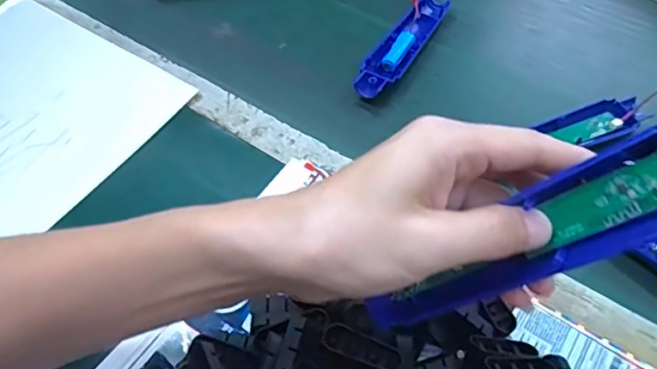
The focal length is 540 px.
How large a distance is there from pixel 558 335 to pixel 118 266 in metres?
0.29

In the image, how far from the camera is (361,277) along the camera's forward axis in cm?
22.1

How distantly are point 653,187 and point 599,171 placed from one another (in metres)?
0.02

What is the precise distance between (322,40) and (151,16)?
19.6 cm

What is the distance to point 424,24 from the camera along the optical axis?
0.57 m

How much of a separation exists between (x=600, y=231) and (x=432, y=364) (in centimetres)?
15.4

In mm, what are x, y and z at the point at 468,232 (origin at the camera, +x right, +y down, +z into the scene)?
(56, 19, 222)

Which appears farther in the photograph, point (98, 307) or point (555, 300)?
point (555, 300)

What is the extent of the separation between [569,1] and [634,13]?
69mm

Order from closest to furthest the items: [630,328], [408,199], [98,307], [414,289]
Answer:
[408,199] < [98,307] < [414,289] < [630,328]

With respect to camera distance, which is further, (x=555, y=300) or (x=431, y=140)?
(x=555, y=300)

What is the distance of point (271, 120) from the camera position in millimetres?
487

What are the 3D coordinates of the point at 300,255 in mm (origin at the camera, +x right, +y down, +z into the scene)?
(-11, 27, 215)

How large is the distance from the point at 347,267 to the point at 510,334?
0.20 metres

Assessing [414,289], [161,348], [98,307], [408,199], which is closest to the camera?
[408,199]

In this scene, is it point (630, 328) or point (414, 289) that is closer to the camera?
point (414, 289)

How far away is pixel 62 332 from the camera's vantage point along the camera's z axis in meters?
0.25

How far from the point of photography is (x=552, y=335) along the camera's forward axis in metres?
0.38

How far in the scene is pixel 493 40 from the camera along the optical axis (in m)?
0.58

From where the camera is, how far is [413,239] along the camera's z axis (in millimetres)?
217

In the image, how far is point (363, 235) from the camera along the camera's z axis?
0.21 meters

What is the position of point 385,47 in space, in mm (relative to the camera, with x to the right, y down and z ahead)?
(56, -137, 538)

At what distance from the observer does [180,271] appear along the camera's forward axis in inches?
9.42
